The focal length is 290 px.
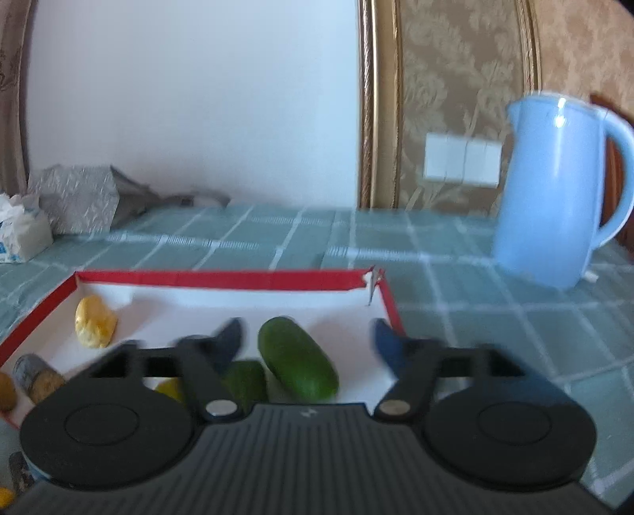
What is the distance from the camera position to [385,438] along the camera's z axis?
0.05 meters

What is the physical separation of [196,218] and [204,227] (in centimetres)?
4.8

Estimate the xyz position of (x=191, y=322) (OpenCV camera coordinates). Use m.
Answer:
(-0.099, 0.061, 0.235)

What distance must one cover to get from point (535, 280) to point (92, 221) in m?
0.69

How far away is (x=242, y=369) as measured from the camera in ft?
0.51

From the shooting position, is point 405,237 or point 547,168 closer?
point 547,168

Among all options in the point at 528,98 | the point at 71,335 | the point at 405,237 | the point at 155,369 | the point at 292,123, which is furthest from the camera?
the point at 292,123

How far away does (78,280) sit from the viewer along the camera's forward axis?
25.3 cm

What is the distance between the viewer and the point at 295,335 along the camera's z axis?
0.583 ft

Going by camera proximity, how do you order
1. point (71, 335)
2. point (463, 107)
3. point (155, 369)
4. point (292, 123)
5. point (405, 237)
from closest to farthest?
point (155, 369) < point (71, 335) < point (405, 237) < point (463, 107) < point (292, 123)

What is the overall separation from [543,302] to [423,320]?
161 mm

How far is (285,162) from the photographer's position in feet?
2.19

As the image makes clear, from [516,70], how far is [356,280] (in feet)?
1.96

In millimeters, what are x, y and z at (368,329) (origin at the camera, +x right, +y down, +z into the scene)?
(49, 62, 227)

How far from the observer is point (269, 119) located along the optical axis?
630 mm

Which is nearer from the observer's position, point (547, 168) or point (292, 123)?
point (547, 168)

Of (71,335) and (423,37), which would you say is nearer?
(71,335)

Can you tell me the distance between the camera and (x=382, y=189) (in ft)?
1.86

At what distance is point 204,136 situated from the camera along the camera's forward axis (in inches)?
26.12

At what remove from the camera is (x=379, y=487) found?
1.39 inches

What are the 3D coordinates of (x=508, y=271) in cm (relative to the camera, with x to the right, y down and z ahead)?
(25.7, 2.6, 31.3)

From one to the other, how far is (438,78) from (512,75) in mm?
185

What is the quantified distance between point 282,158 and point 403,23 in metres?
0.41
